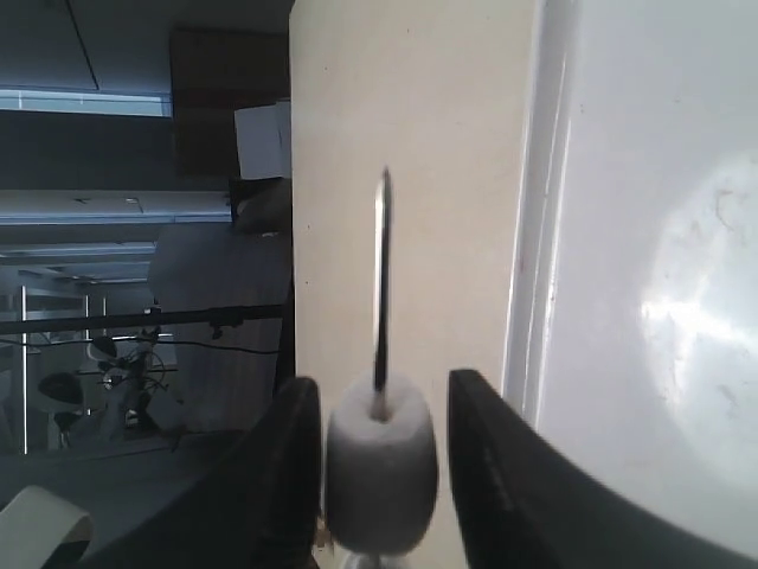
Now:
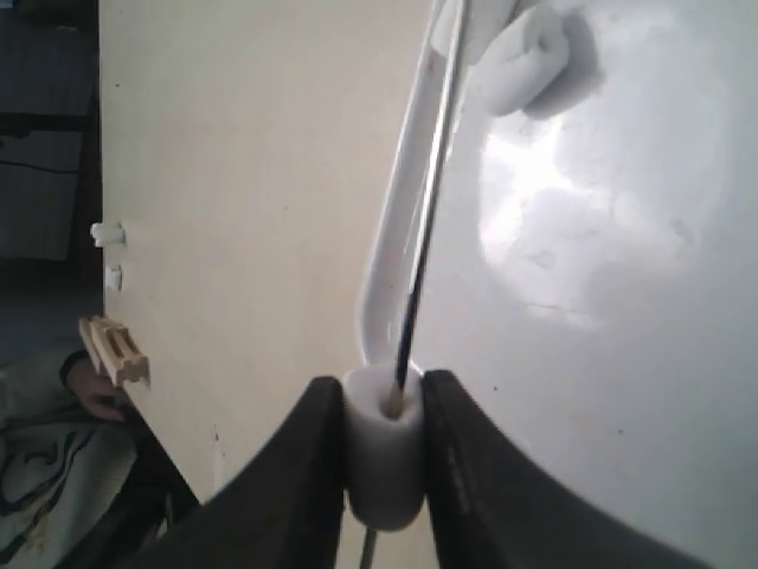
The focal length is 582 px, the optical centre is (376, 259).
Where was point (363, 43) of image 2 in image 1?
[476, 246]
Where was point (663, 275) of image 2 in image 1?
[717, 432]
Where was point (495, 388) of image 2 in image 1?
hidden
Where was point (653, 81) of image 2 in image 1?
[677, 273]
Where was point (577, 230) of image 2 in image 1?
[648, 394]
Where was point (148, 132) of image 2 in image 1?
[329, 319]
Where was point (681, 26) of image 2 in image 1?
[687, 232]
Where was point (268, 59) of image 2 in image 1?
[411, 260]
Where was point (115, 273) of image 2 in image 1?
hidden
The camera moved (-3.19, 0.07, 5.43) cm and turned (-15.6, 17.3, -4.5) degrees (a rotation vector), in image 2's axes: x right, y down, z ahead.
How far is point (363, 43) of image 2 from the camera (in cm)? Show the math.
Match in image 1: (476, 246)
Lens distortion: small
Without the rotation = (476, 246) rotated by (15.6, -17.3, 4.5) degrees = (306, 83)
Disparity in x = 306 - 363 = -57 px
Pixels from centre = 306 - 376 = -70 px
Depth = (focal length * move right - pixels from centre * move ahead) / disparity = (582 * (-3.19) - (-70) * 5.43) / (-57) = (-1856.58 - (-380.1)) / (-57) = -1476.48 / (-57) = 25.9 cm
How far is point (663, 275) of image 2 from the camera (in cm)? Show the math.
Match in image 1: (717, 432)
Lens distortion: small
Without the rotation = (717, 432) rotated by (15.6, -17.3, 4.5) degrees = (495, 274)
Disparity in x = 495 - 663 = -168 px
Pixels from centre = 495 - 376 = 119 px
Depth = (focal length * move right - pixels from centre * move ahead) / disparity = (582 * (-3.19) - 119 * 5.43) / (-168) = (-1856.58 - 646.17) / (-168) = -2502.75 / (-168) = 14.9 cm
